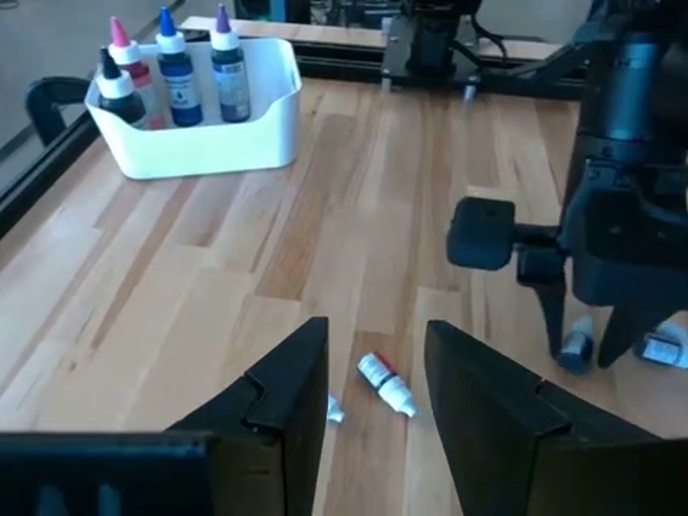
Query: Which is farther away in this picture, point [260, 89] or the bottle seen at [575, 349]?
Result: Point [260, 89].
Query: I'd like the distance from the camera to point [27, 277]. Give it in cm.
Result: 37.6 centimetres.
Query: What's the length of the vector from point [152, 250] to the bottle seen at [575, 349]? Give it in cm.
Result: 34.3 centimetres.
